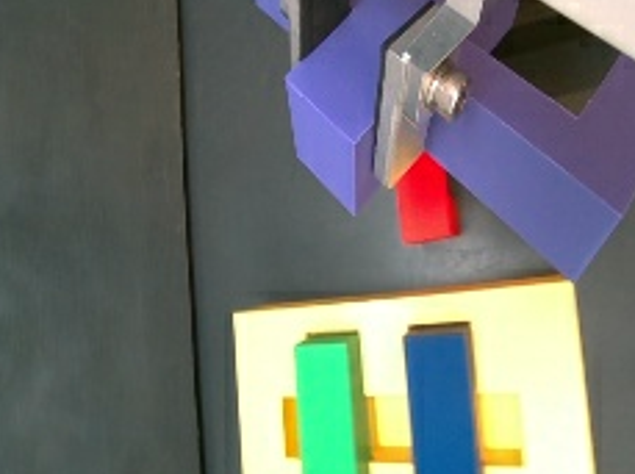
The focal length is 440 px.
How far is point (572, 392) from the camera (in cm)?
25.0
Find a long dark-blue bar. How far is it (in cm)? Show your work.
Position in the image: (439, 364)
Edge pixels: (415, 444), (476, 439)
Apparent span = sqrt((476 - 415)**2 + (444 - 439)**2) = 61 px
Actual span ~ 3.4 cm
Distance from the camera = focal length * actual span / apparent span = 440 * 3.4 / 61 = 24.5 cm
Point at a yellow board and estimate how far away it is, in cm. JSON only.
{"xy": [528, 361], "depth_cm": 25.9}
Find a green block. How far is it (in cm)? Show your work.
Position in the image: (334, 436)
Edge pixels: (300, 449), (367, 444)
Apparent span = sqrt((367 - 300)**2 + (449 - 444)**2) = 67 px
Actual span ~ 4.3 cm
Distance from the camera = focal length * actual span / apparent span = 440 * 4.3 / 67 = 28.2 cm
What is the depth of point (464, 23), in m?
0.123
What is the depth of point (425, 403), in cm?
25.3
